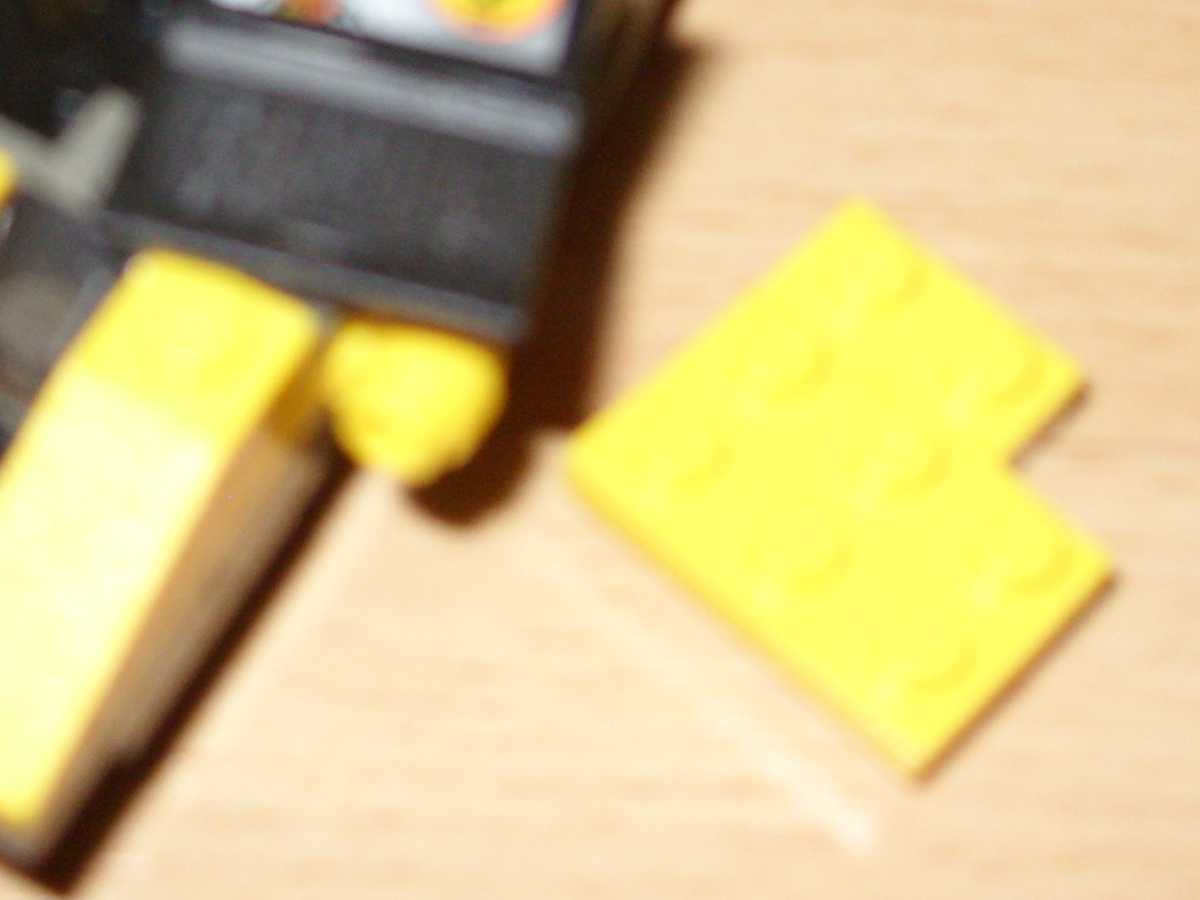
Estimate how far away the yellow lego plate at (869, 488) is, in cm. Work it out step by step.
Endpoints: (708, 323), (1052, 638)
Actual span: about 2.5 cm
Span in pixels = sqrt((1052 - 708)^2 + (638 - 323)^2) = 466 px
Focal length: about 3170 px
Depth = focal length * actual span / span in pixels = 3170 * 2.5 / 466 = 17.0 cm
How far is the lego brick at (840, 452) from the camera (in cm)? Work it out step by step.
Endpoints: (707, 323), (1053, 637)
Actual span: about 2.5 cm
Span in pixels = sqrt((1053 - 707)^2 + (637 - 323)^2) = 467 px
Depth = focal length * actual span / span in pixels = 3170 * 2.5 / 467 = 17.0 cm
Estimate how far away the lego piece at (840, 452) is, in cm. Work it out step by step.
Endpoints: (705, 327), (1057, 631)
Actual span: about 2.5 cm
Span in pixels = sqrt((1057 - 705)^2 + (631 - 327)^2) = 465 px
Depth = focal length * actual span / span in pixels = 3170 * 2.5 / 465 = 17.0 cm
